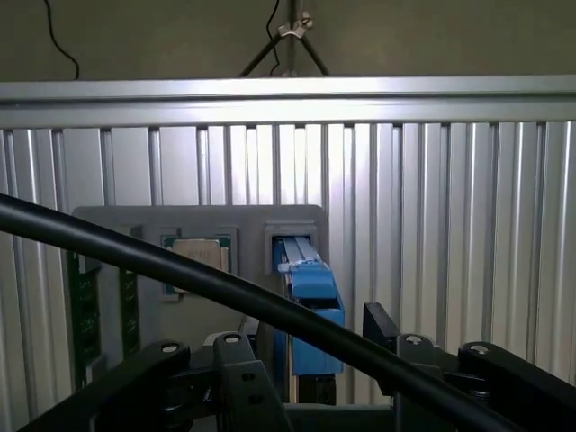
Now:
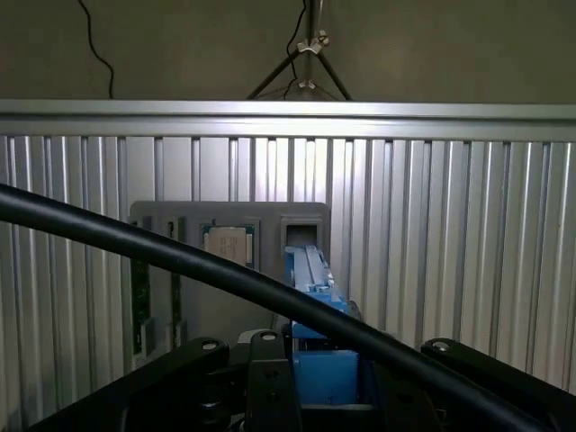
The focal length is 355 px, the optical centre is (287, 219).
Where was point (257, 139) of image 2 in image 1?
[233, 128]
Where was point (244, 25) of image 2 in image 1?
[221, 13]
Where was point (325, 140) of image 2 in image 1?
[318, 126]
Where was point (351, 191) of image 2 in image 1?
[352, 188]
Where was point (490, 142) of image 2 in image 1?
[522, 123]
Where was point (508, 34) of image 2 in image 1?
[499, 18]
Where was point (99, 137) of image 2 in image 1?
[28, 130]
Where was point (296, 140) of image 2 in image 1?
[282, 128]
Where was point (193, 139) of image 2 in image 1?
[151, 129]
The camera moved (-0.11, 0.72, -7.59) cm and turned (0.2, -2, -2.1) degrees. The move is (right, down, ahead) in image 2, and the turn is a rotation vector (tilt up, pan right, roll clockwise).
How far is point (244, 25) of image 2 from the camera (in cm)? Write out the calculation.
In image 1: (221, 13)
Lens distortion: small
Corrected for the turn = (221, 13) rotated by (-0.2, 2, 2.1) degrees = (241, 14)
Parallax in y = 14 - 25 = -11 px
Pixels from centre = 14 - 219 = -205 px
Depth = (focal length × move down - pixels from centre × move ahead) / parallax = (355 × 0.72 - (-205) × (-7.59)) / (-11) = (255.6 - 1555.95) / (-11) = -1300.35 / (-11) = 118.2 cm
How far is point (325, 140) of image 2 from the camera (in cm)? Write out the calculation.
In image 1: (318, 126)
Lens distortion: small
Corrected for the turn = (318, 126) rotated by (-0.2, 2, 2.1) degrees = (334, 128)
Parallax in y = 128 - 140 = -12 px
Pixels from centre = 128 - 219 = -91 px
Depth = (focal length × move down - pixels from centre × move ahead) / parallax = (355 × 0.72 - (-91) × (-7.59)) / (-12) = (255.6 - 690.69) / (-12) = -435.09 / (-12) = 36.3 cm
